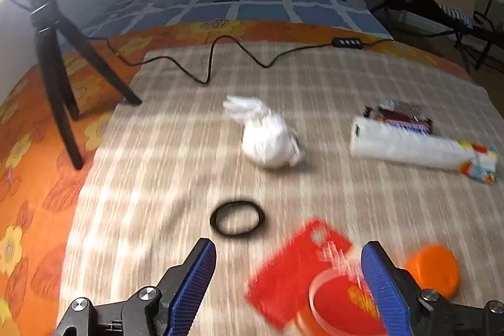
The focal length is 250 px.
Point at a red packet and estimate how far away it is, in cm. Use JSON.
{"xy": [306, 280], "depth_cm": 15.3}
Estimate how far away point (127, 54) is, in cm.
34.8
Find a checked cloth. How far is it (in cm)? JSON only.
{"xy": [154, 174], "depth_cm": 21.0}
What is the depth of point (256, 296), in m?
0.145
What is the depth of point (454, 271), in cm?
16.0
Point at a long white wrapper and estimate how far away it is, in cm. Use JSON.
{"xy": [416, 151], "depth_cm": 23.6}
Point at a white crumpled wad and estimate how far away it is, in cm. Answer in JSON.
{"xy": [268, 136], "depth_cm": 20.6}
